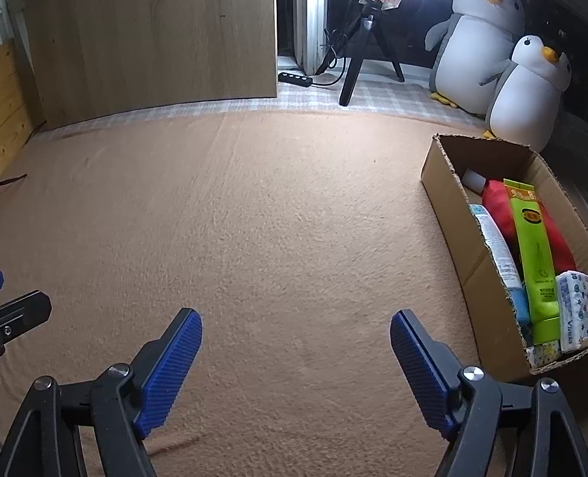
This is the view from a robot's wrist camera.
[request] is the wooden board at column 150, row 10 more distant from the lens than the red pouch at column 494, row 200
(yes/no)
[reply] Yes.
